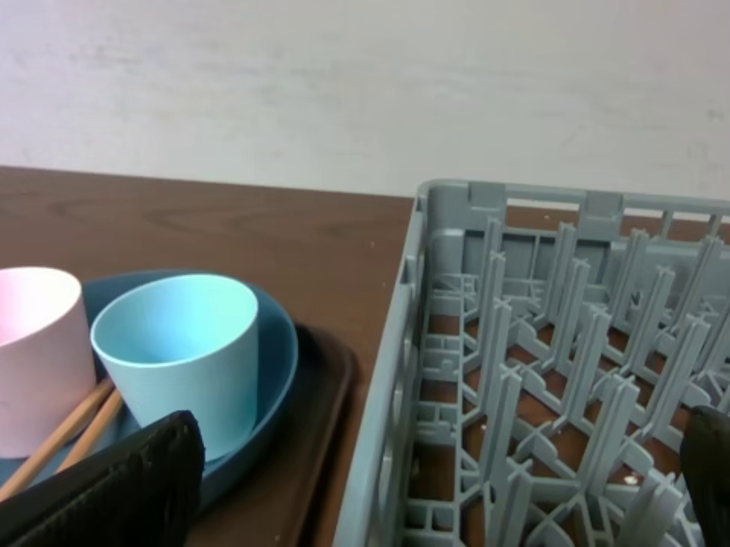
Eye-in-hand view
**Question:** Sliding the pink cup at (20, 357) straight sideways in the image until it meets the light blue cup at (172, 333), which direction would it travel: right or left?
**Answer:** right

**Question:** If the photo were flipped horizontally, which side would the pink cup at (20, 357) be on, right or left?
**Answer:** right

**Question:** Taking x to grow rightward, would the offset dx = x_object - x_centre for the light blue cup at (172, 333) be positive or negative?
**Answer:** negative

